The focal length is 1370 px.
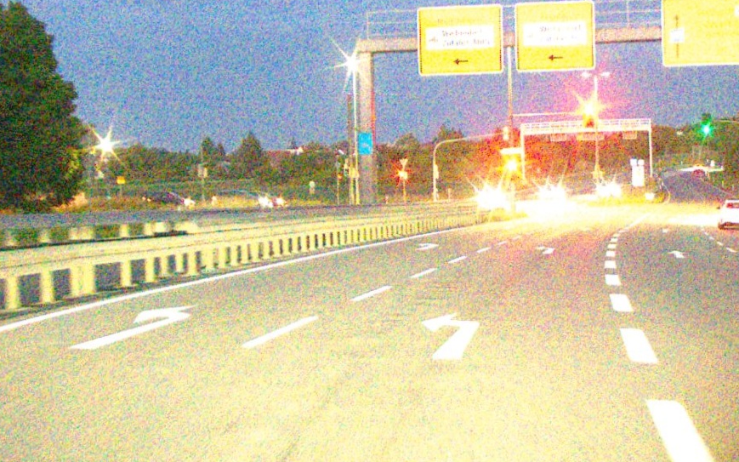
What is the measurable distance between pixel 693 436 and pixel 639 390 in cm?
220

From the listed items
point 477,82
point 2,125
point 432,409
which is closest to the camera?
point 432,409

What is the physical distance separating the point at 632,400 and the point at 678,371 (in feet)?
6.94

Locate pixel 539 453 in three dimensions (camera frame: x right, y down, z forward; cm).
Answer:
(105, 130, 844)

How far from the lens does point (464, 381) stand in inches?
455

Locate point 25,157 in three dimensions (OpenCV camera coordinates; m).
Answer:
(-18.24, -3.71, 73.44)

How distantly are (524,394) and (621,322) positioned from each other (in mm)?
7494

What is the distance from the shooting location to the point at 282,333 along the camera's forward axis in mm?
15571

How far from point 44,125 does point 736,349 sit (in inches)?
2482

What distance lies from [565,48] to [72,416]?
39.7m

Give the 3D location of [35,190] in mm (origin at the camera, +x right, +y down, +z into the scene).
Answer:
(-17967, -2091, 74679)

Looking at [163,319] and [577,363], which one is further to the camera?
[163,319]

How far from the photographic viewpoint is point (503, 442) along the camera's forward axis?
879 centimetres

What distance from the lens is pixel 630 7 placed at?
4805 cm

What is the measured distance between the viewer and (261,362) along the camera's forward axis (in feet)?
42.6

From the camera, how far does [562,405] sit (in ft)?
34.2

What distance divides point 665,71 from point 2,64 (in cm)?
4155

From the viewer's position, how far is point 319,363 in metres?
12.9

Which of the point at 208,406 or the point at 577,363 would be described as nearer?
the point at 208,406

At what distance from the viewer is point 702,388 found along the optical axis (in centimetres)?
1161

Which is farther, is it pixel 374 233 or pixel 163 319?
pixel 374 233

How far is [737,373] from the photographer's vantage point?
12741 mm

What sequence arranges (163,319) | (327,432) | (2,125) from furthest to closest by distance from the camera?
(2,125) → (163,319) → (327,432)
